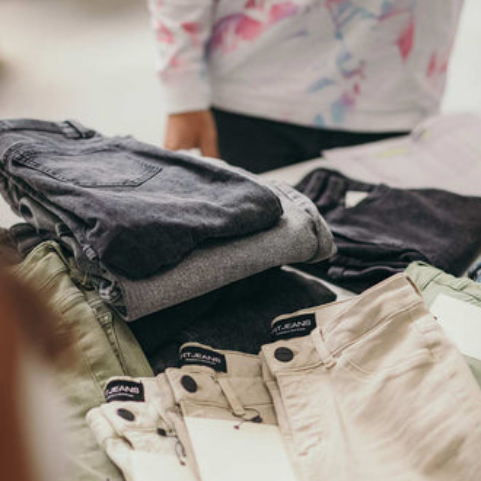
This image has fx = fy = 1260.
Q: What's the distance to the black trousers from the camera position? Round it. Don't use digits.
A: two hundred ten centimetres
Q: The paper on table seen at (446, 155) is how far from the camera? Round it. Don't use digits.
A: two hundred eight centimetres
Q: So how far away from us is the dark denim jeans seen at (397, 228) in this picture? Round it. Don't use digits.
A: one hundred eighty centimetres
